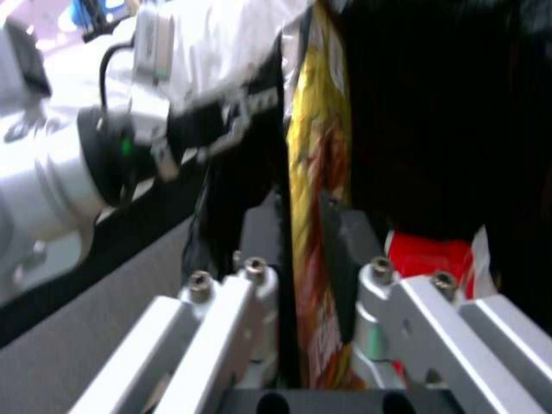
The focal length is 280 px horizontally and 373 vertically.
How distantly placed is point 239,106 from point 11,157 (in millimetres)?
175

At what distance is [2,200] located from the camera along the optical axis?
0.209m

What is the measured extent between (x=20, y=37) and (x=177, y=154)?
0.133 meters

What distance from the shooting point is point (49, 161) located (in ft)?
0.708

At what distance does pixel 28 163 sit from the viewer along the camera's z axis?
0.211m

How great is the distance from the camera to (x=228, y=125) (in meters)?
0.248

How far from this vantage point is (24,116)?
0.726ft

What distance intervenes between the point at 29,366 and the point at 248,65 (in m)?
0.725

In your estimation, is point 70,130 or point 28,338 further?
point 28,338

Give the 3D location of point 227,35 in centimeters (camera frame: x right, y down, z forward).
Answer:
(-11.0, -29.9, 64.2)

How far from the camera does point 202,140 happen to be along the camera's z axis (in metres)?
0.242

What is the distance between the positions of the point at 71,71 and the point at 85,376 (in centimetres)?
53.7

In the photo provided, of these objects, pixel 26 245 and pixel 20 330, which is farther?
pixel 20 330

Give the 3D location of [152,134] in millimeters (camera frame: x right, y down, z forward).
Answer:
(-106, -47, 239)

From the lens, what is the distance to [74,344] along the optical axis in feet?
2.196

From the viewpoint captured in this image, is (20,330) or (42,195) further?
(20,330)

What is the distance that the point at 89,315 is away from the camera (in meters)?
0.672

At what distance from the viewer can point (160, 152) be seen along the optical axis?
0.245 meters

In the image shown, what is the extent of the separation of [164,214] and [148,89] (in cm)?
50.3

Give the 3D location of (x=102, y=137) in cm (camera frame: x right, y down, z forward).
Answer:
(-14.3, -4.4, 22.9)

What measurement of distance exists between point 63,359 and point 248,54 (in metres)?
0.701
